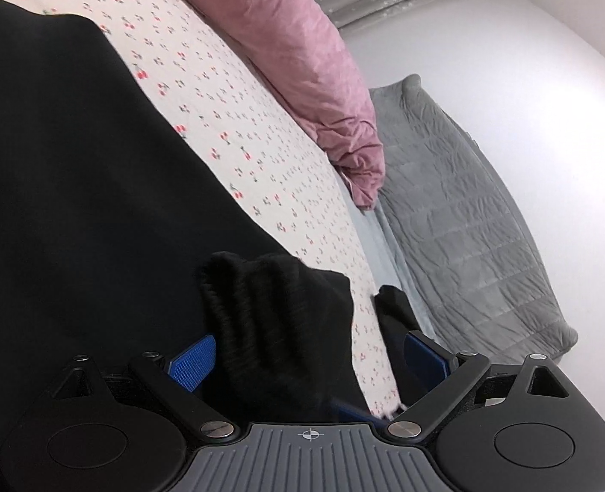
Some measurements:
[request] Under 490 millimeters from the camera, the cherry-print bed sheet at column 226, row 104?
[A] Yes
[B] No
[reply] [A]
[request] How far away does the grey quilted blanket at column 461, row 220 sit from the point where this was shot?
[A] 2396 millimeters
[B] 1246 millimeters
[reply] [B]
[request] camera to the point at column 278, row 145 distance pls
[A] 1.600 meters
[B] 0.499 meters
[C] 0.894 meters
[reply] [B]
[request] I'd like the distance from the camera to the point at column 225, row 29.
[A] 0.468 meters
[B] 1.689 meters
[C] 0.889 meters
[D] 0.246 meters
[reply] [A]
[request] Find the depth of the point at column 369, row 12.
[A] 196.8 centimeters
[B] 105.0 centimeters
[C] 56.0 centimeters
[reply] [A]
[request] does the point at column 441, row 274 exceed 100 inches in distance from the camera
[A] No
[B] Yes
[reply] [A]
